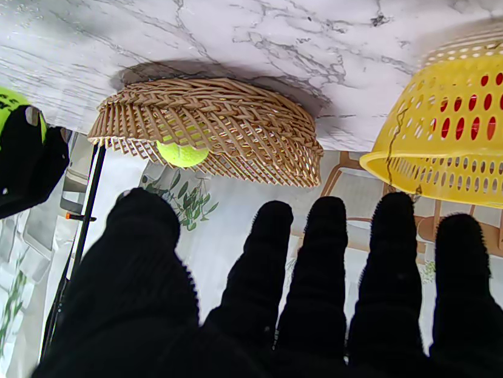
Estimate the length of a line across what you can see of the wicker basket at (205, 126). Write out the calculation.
Actual size ~ 24.3 cm
Edge pixels: (99, 106), (319, 143)
Size in the image = sqrt((319 - 99)**2 + (143 - 106)**2) = 223 px
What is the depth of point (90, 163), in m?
1.329
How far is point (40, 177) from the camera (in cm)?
23.6
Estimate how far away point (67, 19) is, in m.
0.251
